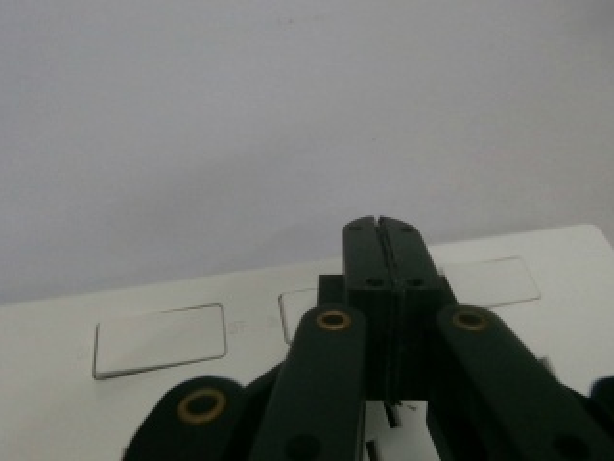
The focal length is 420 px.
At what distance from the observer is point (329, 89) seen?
0.20 m

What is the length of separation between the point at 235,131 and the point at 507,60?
15.5 centimetres

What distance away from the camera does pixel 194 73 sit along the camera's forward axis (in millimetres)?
195

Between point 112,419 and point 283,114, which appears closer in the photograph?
point 112,419

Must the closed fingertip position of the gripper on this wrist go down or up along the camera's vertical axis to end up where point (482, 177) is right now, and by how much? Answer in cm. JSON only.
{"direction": "up", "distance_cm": 3.0}

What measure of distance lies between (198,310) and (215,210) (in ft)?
0.18

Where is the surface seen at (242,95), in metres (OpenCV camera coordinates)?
(-0.029, -0.061, 0.189)

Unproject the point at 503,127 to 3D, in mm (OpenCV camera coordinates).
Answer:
(92, -48, 189)

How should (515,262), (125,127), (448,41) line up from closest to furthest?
(515,262) < (125,127) < (448,41)

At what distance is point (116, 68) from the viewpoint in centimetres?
19.4

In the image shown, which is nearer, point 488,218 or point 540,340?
point 540,340

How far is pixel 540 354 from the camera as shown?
0.346 ft

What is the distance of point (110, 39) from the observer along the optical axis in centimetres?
20.5

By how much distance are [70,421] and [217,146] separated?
110 millimetres

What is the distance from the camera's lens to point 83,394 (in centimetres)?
9.5

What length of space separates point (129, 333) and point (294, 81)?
139mm

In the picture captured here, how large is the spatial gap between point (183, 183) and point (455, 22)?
18.5 cm

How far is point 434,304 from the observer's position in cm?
7.6

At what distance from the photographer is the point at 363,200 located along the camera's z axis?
0.527ft

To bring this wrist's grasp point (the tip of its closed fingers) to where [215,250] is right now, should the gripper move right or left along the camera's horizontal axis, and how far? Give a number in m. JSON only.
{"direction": "left", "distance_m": 0.048}

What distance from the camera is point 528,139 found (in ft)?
0.61

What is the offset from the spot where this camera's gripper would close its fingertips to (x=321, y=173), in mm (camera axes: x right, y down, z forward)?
(-11, -30, 54)

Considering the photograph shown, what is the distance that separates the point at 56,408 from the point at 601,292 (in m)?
0.14

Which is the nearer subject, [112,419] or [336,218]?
[112,419]

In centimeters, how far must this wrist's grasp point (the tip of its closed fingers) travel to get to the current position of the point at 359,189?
5.7

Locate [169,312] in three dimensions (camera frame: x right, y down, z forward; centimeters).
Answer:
(-3.4, 2.0, 10.6)

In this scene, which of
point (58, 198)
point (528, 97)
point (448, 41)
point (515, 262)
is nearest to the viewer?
point (515, 262)
